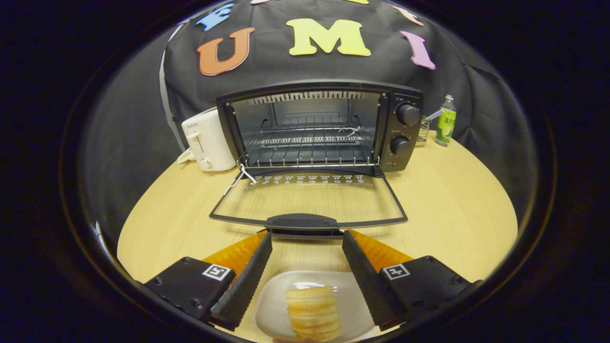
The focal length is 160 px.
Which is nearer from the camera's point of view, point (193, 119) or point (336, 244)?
point (336, 244)

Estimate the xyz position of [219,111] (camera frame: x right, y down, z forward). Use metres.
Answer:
(-0.146, -0.124, 0.203)

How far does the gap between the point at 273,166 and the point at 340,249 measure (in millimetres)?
198

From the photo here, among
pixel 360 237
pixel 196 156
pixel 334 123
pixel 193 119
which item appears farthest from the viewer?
pixel 334 123

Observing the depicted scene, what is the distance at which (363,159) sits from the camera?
267 millimetres

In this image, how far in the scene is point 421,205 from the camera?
0.210 metres

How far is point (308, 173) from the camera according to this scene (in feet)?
0.962

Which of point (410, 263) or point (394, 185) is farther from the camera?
point (394, 185)

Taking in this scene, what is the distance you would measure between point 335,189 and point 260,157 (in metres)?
0.154

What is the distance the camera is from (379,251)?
0.317 feet

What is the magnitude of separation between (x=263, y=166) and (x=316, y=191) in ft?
0.367

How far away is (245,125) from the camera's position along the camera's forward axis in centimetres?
25.8

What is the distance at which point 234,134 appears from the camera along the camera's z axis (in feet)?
0.778

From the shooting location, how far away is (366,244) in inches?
4.39

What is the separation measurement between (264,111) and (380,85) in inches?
10.47

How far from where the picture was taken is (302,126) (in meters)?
0.390

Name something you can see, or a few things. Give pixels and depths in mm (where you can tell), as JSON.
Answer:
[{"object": "round wooden table", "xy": [452, 209]}, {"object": "white toaster", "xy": [208, 139], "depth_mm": 265}, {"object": "toaster oven", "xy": [319, 128], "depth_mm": 374}]

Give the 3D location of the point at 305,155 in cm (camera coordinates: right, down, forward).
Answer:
(-0.7, -4.8, 28.7)
